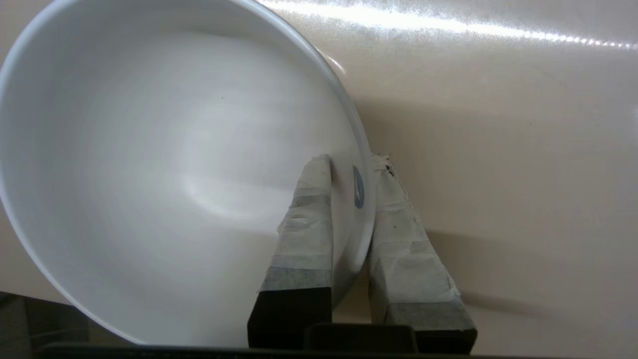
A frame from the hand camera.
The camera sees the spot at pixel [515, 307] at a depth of 16.8 cm.
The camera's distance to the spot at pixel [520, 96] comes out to 13.9 cm.
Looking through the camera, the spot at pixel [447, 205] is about 15.8 cm away.
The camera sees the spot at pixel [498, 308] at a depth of 17.0 cm.
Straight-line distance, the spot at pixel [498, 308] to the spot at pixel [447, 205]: 6.5 cm.
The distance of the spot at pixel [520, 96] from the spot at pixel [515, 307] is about 10.8 cm.
